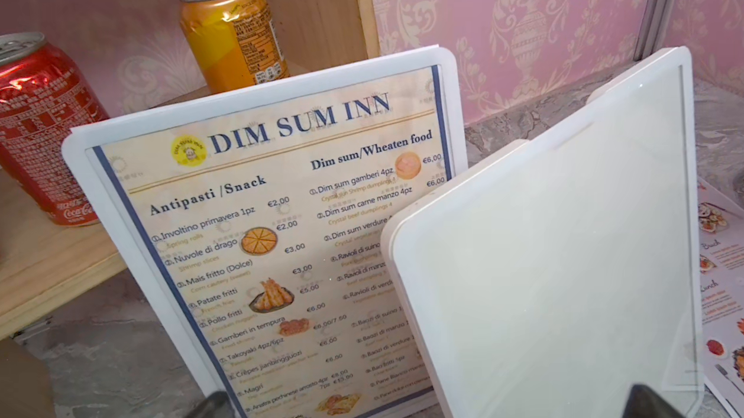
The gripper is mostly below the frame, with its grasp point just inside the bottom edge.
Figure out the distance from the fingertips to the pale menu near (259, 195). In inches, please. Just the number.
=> 7.9
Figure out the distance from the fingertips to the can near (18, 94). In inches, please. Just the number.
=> 11.6
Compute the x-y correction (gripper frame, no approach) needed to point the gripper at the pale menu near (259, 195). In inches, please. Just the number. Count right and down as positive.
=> -4.3, 1.4
